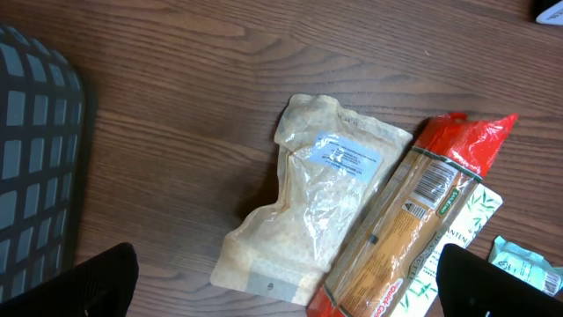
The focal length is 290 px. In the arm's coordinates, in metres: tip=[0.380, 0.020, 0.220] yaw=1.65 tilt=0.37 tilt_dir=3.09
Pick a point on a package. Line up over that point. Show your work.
Package: at (340, 148)
Going straight down, the gripper lands at: (271, 171)
Gap right in the image: about 0.068 m
Gap up in the image: about 0.028 m
Image right, in the arm's axes = (cos(yaw), sin(yaw)) = (cos(1.65), sin(1.65)) = (-0.079, 0.997)
Image up, in the arm's axes = (-sin(yaw), cos(yaw)) = (-0.997, -0.079)
Move = gap right * image right + gap up * image up = 0.068 * (-0.079, 0.997) + 0.028 * (-0.997, -0.079) = (-0.033, 0.066) m
New position = tip + move = (0.380, 0.020) + (-0.033, 0.066) = (0.347, 0.086) m
Distance to move = sqrt((-0.033)^2 + 0.066^2) = 0.074 m
Lined up before moving (within 0.02 m)? 0.074 >= 0.02, so no
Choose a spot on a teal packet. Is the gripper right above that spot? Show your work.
Teal packet: at (519, 261)
Going straight down, the gripper lands at: (271, 171)
Gap right in the image: about 0.294 m
Gap up in the image: about -0.106 m
Image right, in the arm's axes = (cos(yaw), sin(yaw)) = (cos(1.65), sin(1.65)) = (-0.079, 0.997)
Image up, in the arm's axes = (-sin(yaw), cos(yaw)) = (-0.997, -0.079)
Move = gap right * image right + gap up * image up = 0.294 * (-0.079, 0.997) + (-0.106) * (-0.997, -0.079) = (0.082, 0.301) m
New position = tip + move = (0.380, 0.020) + (0.082, 0.301) = (0.462, 0.321) m
Distance to move = sqrt(0.082^2 + 0.301^2) = 0.312 m
Lined up (within 0.02 m)? 0.312 >= 0.02, so no
